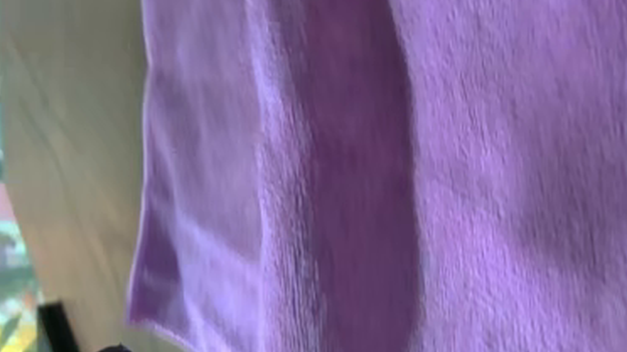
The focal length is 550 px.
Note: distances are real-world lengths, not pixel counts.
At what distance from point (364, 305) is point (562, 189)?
0.211 feet

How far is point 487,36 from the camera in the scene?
0.374 feet

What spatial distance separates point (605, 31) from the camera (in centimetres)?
9.2

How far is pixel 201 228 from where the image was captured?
252 millimetres

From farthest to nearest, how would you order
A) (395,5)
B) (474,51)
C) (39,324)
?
1. (39,324)
2. (395,5)
3. (474,51)

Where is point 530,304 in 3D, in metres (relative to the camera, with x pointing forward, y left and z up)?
(0.109, -0.046, -0.027)

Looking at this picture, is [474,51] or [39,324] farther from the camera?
[39,324]

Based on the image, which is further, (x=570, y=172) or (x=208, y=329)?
(x=208, y=329)

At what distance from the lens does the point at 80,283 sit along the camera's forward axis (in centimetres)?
49.5

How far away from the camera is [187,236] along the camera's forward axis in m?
0.266

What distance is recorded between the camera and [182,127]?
0.261 m

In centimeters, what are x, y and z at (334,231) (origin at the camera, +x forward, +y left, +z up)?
(14.7, -0.6, -1.5)

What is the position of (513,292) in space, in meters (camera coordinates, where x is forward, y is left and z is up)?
(0.113, -0.043, -0.025)

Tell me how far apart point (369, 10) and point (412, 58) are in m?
0.019

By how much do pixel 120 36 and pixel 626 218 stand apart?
0.303 meters

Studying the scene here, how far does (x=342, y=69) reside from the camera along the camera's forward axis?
0.148 m

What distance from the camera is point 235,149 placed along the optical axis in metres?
0.222

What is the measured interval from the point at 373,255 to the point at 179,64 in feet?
0.514

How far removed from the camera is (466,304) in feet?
0.408

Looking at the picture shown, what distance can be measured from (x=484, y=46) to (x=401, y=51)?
0.090 ft

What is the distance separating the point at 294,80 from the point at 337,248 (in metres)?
0.047

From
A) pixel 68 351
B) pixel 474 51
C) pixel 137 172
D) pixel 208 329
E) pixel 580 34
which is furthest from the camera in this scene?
pixel 68 351

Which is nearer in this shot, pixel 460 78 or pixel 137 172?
pixel 460 78
